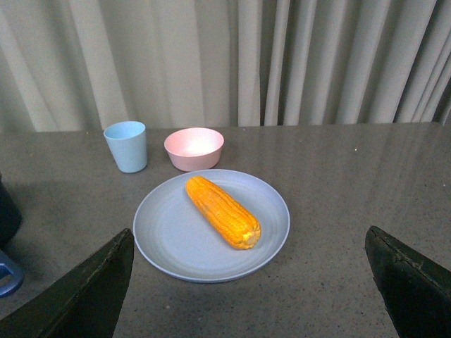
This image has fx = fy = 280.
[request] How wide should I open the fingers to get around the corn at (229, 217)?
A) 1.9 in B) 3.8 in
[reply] A
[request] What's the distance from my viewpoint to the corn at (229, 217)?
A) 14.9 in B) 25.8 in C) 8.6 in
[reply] A
